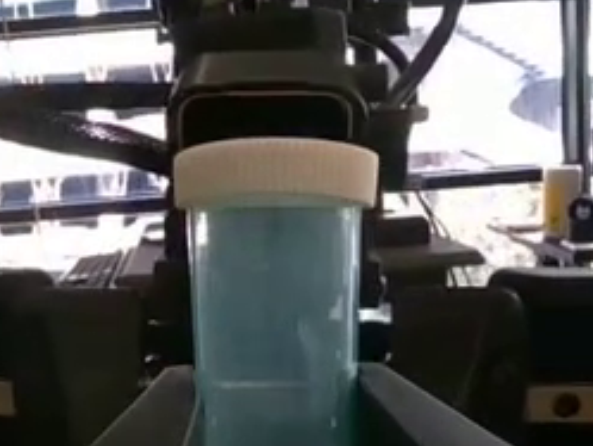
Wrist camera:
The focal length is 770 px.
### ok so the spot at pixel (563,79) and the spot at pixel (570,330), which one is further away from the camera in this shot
the spot at pixel (563,79)

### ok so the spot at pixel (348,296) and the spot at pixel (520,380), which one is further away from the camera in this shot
the spot at pixel (520,380)

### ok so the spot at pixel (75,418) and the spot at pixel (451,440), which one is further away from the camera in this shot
the spot at pixel (75,418)

